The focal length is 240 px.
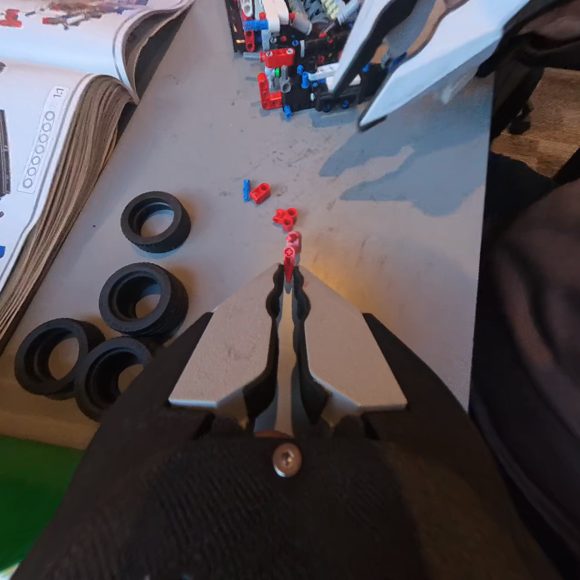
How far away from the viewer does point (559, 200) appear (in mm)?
203

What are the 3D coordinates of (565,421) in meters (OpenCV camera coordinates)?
(0.176, 0.084, 0.155)

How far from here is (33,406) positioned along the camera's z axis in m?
0.143

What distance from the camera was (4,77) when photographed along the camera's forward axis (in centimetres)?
17.3

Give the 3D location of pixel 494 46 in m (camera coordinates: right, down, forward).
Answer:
(0.094, -0.112, 0.112)

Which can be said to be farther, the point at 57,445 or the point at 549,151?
the point at 549,151

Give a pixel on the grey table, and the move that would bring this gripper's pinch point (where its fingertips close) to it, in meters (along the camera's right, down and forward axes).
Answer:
[203,147], offset (-0.070, -0.101, 0.046)

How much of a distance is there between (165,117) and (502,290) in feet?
1.064

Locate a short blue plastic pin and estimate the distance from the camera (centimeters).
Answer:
(246, 189), 17.9 centimeters

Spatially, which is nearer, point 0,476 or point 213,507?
point 213,507

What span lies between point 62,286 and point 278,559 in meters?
0.204

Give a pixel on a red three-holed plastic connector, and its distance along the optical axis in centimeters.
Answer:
(285,217), 16.9 centimeters

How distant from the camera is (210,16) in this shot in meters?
0.248

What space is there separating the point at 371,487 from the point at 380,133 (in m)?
0.232

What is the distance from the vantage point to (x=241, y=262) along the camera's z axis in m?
0.168

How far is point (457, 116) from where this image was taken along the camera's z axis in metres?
0.201

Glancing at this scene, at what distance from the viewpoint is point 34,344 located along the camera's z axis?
14.2 cm

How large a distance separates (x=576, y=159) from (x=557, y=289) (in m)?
0.327

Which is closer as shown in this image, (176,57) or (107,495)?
(107,495)

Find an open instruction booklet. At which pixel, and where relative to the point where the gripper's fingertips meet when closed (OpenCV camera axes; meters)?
(47, 103), offset (-0.167, -0.113, 0.015)

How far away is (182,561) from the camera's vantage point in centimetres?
3.8
